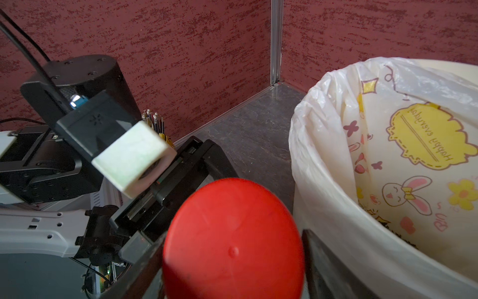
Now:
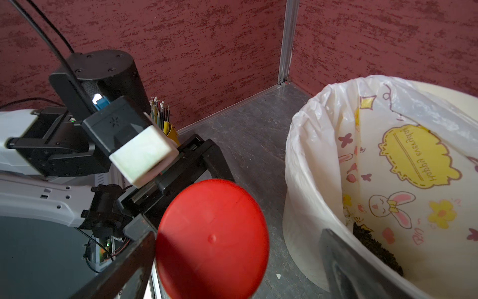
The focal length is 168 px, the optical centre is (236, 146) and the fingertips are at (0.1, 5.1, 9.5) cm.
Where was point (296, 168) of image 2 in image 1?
[306, 162]
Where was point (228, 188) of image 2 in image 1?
[241, 186]
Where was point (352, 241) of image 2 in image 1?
[385, 234]
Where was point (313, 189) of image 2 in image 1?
[330, 181]
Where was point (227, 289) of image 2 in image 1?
out of view
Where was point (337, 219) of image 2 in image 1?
[364, 210]
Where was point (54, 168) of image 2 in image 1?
[37, 192]
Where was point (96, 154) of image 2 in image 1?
[83, 171]
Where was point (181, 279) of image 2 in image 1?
out of view
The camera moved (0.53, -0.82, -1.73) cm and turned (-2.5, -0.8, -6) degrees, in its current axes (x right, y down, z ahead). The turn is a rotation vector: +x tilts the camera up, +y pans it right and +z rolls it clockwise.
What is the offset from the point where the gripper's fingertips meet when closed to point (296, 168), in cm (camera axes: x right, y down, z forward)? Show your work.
In image 1: (306, 162)
Lens distortion: small
Without the rotation = (306, 162) rotated by (2.5, 0.8, 6) degrees = (307, 162)
Parallax in x = 307 - 296 = 11 px
Pixels from centre = 307 - 236 = 71 px
Depth = (focal length * move right - pixels from centre * move ahead) / parallax = (168 * 0.53 - 71 * (-1.73)) / 11 = (89.04 - (-122.83)) / 11 = 211.87 / 11 = 19.3 cm
Right of the camera: about 7.0 cm
Down from the camera: about 2.4 cm
From the fingertips = (right, down, depth) - fingertips = (7.0, 2.4, 19.3) - (0.1, 5.1, 9.5) = (6.9, -2.7, 9.8) cm
Between the fingers? no
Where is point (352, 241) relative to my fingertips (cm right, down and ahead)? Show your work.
In image 1: (385, 234)
Lens distortion: small
Without the rotation = (385, 234) rotated by (2.5, 0.8, 6) degrees = (376, 241)
Parallax in x = 376 - 352 = 24 px
Pixels from centre = 376 - 236 = 140 px
Depth = (focal length * move right - pixels from centre * move ahead) / parallax = (168 * 0.53 - 140 * (-1.73)) / 24 = (89.04 - (-242.2)) / 24 = 331.24 / 24 = 13.8 cm
Right of the camera: about 9.6 cm
Down from the camera: about 7.3 cm
From the fingertips = (right, down, depth) - fingertips = (9.6, 7.3, 13.8) - (0.1, 5.1, 9.5) = (9.5, 2.2, 4.3) cm
Between the fingers? no
